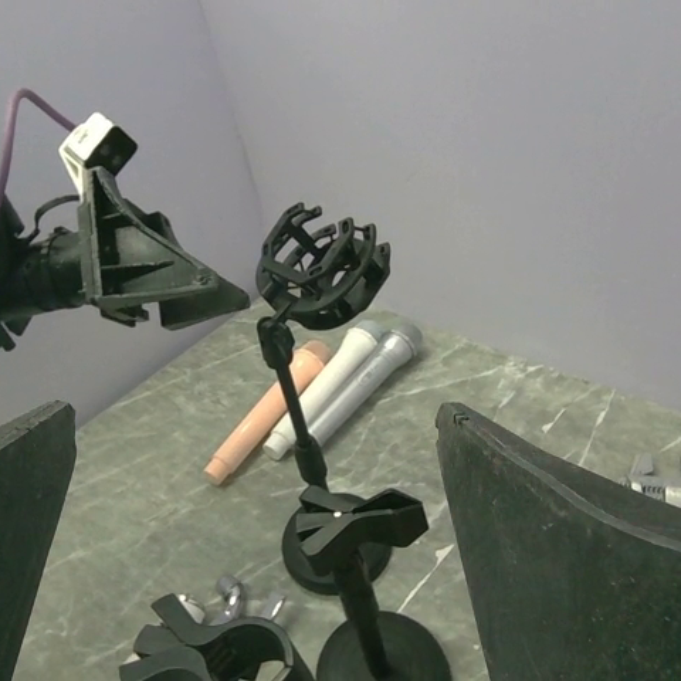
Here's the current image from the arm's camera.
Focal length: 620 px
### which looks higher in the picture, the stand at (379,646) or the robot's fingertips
the robot's fingertips

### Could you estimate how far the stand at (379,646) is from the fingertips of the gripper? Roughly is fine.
37cm

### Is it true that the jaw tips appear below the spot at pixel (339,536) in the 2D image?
no

